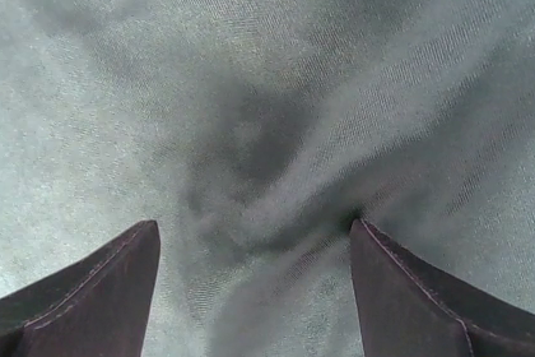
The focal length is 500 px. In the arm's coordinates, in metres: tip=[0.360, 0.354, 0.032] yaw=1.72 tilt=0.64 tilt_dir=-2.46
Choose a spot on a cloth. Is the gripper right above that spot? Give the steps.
Cloth: pixel (233, 23)
Spot straight below the gripper: (272, 209)
Offset right in the picture ≈ -0.011 m
Offset up in the picture ≈ 0.059 m
Picture right, in the arm's axes = (cos(yaw), sin(yaw)) = (cos(1.72), sin(1.72)) = (-0.149, 0.989)
Picture up, in the arm's axes = (-sin(yaw), cos(yaw)) = (-0.989, -0.149)
Move = offset right × picture right + offset up × picture up = -0.011 × (-0.149, 0.989) + 0.059 × (-0.989, -0.149) = (-0.057, -0.020) m
Goal = tip + move = (0.360, 0.354) + (-0.057, -0.020) = (0.303, 0.334) m
Distance to move = √((-0.057)² + (-0.020)²) = 0.060 m
Lined up (within 0.02 m)? 0.060 ≥ 0.02, so no
